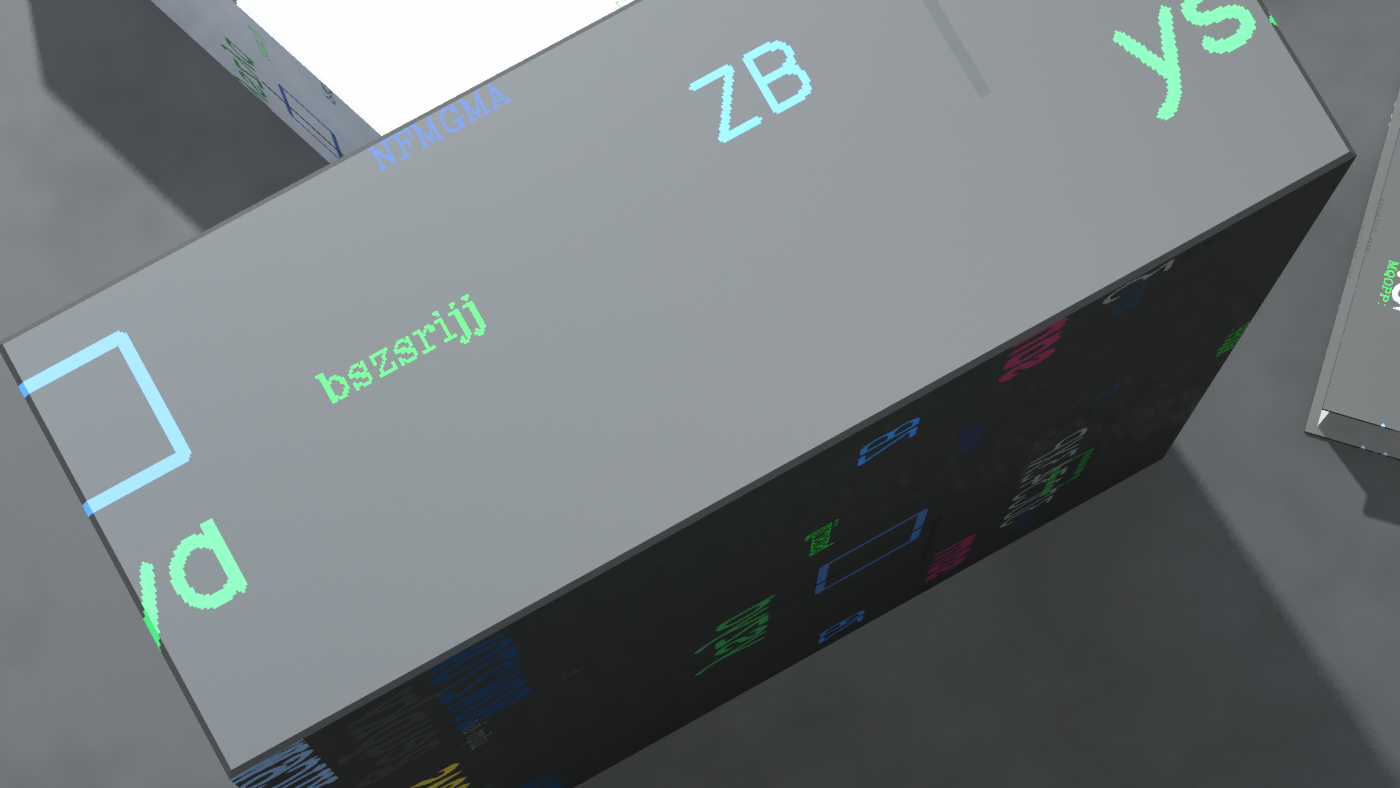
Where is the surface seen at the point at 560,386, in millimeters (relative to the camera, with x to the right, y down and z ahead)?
(-17, -1, 487)

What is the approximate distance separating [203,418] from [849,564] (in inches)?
5.80

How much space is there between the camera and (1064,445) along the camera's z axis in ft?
1.997

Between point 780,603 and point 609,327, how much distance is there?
124 mm

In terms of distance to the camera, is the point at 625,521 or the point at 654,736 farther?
the point at 654,736

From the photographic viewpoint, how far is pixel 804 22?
1.628 ft

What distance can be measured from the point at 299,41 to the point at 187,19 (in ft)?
0.218

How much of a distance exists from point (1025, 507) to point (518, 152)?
190 millimetres

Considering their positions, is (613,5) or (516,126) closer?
(516,126)

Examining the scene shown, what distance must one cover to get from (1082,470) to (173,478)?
212 mm

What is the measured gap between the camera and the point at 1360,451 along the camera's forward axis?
70.2 cm

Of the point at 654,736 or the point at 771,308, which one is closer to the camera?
the point at 771,308

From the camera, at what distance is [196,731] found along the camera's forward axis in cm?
69.2

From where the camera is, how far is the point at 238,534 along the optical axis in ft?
1.585

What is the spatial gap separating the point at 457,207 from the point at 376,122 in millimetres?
150

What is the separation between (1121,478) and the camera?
695 millimetres

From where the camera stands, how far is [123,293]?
19.26 inches

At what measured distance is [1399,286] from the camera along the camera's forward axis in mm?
686

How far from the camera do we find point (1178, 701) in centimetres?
69.3

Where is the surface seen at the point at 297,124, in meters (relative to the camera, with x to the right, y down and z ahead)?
(-0.073, -0.049, 0.703)

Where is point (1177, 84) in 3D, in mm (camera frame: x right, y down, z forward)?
(61, -39, 495)
